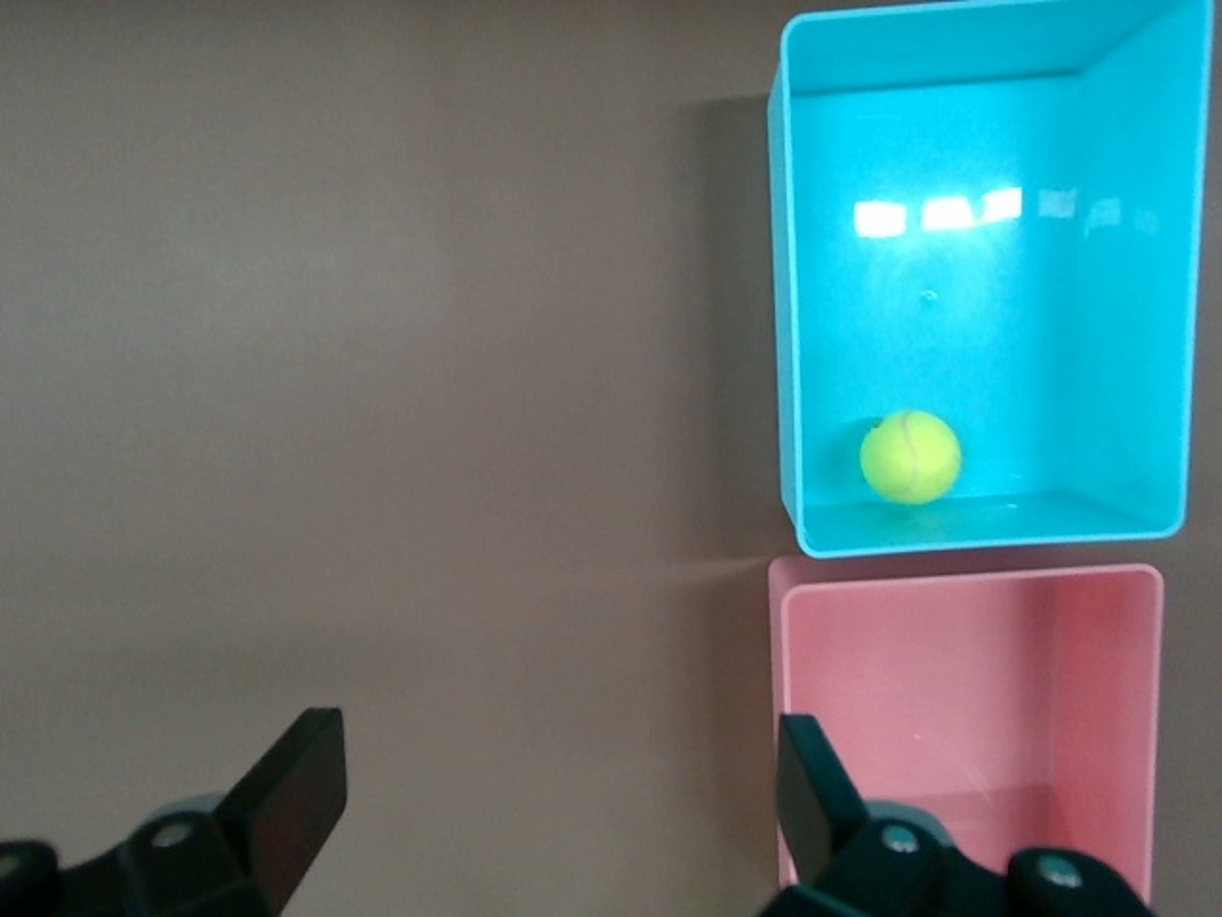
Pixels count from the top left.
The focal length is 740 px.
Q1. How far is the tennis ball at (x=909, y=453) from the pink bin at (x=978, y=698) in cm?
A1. 22.2

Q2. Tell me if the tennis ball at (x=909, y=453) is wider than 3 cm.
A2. yes

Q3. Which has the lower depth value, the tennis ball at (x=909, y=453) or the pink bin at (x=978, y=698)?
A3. tennis ball

